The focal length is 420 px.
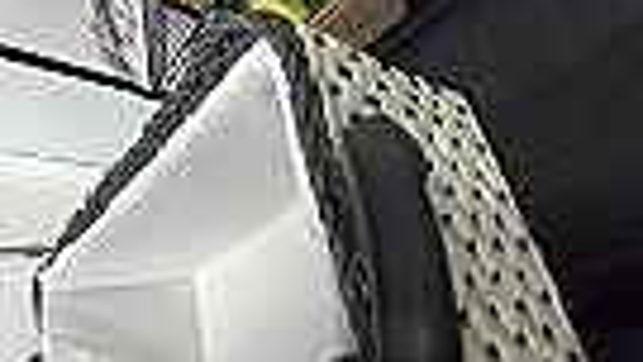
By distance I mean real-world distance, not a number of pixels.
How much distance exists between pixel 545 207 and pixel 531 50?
13.91 inches

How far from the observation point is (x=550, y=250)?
0.82 metres

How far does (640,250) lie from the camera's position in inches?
28.17

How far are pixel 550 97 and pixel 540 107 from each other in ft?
0.08

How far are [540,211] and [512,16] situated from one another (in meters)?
0.47

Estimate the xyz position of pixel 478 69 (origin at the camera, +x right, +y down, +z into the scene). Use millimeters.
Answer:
(380, -271, 1009)

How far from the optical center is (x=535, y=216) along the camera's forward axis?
85.0 cm

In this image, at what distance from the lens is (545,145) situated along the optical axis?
86.5 centimetres

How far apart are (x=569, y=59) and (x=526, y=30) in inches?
5.11

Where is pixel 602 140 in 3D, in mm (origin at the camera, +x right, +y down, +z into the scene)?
(528, -76, 789)

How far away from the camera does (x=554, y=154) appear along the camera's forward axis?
2.776ft

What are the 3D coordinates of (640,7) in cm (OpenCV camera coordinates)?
(60.1, -32.8, 78.6)

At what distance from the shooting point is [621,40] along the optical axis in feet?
2.62

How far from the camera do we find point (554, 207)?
32.57 inches

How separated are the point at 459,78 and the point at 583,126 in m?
0.31

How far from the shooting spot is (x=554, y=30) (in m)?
0.90

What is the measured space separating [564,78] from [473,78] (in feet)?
0.67

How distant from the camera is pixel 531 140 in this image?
2.913 feet
